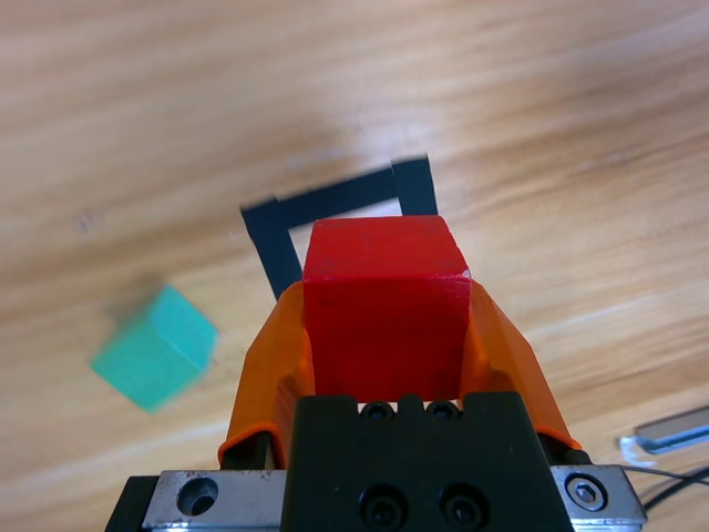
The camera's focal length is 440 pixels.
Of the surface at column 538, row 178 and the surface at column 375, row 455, the surface at column 375, row 455 is higher.
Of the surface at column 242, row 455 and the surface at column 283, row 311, the surface at column 242, row 455 is higher.
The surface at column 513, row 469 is 19 cm above the table.
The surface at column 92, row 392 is 0 cm above the table.
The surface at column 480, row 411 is 17 cm above the table.
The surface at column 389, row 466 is 18 cm above the table.
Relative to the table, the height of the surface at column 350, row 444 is 18 cm.
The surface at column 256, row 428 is 16 cm above the table.
